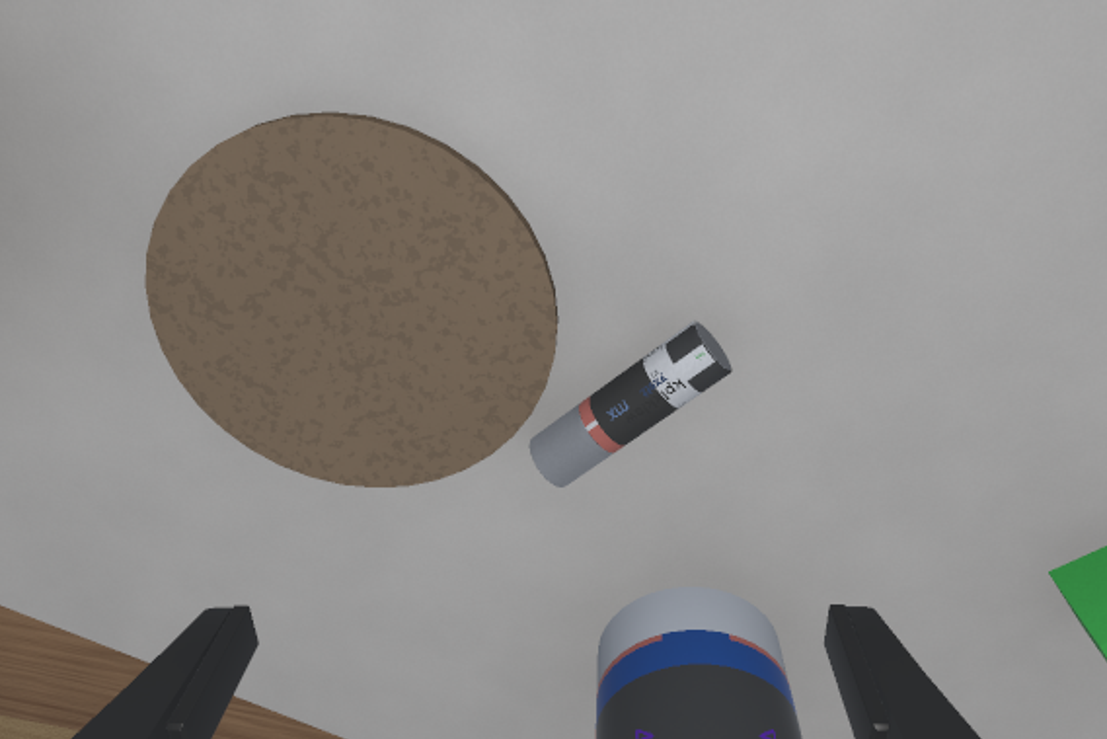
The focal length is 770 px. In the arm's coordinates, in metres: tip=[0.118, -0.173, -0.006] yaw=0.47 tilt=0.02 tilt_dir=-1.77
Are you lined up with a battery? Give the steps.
Battery: at (630, 404)
Going straight down, the gripper lands at: (567, 361)
Error right in the image ≈ 0.015 m
Error up in the image ≈ -0.004 m
Image right, in the arm's axes = (cos(yaw), sin(yaw)) = (cos(0.47), sin(0.47)) = (0.892, 0.453)
Image up, in the arm's axes = (-sin(yaw), cos(yaw)) = (-0.453, 0.892)
Move = error right · image right + error up · image up = 0.015 · (0.892, 0.453) + (-0.004) · (-0.453, 0.892) = (0.015, 0.003) m
New position = tip + move = (0.118, -0.173) + (0.015, 0.003) = (0.133, -0.170) m
Length of the move = √(0.015² + 0.003²) = 0.015 m
Lined up (within 0.02 m)? 0.015 < 0.02, so yes
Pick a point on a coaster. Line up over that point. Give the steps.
Coaster: at (351, 299)
Going straight down, the gripper lands at: (567, 361)
Error right in the image ≈ -0.048 m
Error up in the image ≈ 0.018 m
Image right, in the arm's axes = (cos(yaw), sin(yaw)) = (cos(0.47), sin(0.47)) = (0.892, 0.453)
Image up, in the arm's axes = (-sin(yaw), cos(yaw)) = (-0.453, 0.892)
Move = error right · image right + error up · image up = -0.048 · (0.892, 0.453) + 0.018 · (-0.453, 0.892) = (-0.051, -0.006) m
New position = tip + move = (0.118, -0.173) + (-0.051, -0.006) = (0.067, -0.179) m
Length of the move = √((-0.051)² + (-0.006)²) = 0.051 m
Already lined up (within 0.02 m)? 0.051 ≥ 0.02, so no
